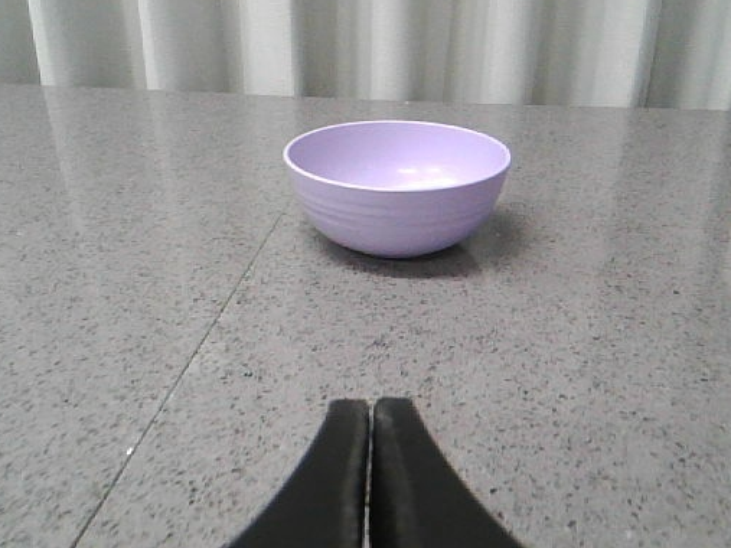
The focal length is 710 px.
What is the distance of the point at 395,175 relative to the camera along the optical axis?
1.566 ft

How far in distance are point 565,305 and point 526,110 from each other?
1.352 feet

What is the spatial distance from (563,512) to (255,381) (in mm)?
137

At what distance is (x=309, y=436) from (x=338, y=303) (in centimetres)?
10.5

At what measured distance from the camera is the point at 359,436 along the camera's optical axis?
0.332 feet

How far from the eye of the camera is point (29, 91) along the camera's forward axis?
2.583 feet

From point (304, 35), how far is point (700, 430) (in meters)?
0.619

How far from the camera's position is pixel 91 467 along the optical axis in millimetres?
264

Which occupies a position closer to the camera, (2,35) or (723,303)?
(723,303)

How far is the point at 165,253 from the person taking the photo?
16.81 inches

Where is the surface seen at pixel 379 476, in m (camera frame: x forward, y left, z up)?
(0.095, -0.002, -0.027)

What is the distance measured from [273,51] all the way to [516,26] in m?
0.259

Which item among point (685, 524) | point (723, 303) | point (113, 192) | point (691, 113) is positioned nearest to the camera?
point (685, 524)

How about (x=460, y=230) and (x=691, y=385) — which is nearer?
(x=691, y=385)

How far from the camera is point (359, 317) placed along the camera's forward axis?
1.175ft

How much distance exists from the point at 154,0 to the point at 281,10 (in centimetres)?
13.8

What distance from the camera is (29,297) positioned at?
1.237ft

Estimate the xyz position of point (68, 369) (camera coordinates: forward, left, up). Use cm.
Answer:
(32.0, 13.1, -4.2)

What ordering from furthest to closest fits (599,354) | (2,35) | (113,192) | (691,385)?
(2,35), (113,192), (599,354), (691,385)

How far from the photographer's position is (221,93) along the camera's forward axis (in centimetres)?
79.3

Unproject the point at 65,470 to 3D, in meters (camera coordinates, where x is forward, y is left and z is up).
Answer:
(0.262, 0.108, -0.071)

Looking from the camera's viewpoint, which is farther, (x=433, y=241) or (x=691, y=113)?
(x=691, y=113)

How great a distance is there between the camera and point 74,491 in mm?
254
